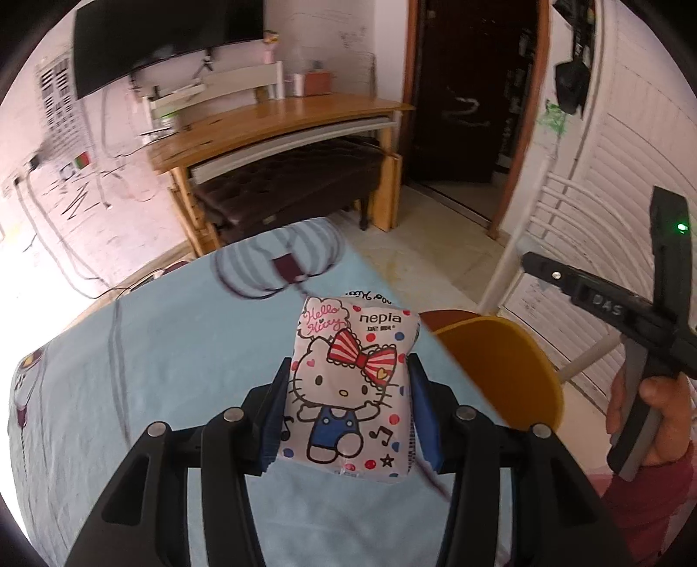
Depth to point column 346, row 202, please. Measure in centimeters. Its depth is about 122.3 cm.
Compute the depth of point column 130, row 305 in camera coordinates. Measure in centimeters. It's roughly 22.3 cm from the lens.
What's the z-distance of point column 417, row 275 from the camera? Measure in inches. 52.2 in, roughly.
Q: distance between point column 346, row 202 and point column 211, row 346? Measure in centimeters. roughly 113.8 cm
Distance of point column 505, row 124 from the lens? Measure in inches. 61.8 in from the camera.
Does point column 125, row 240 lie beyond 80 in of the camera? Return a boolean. False
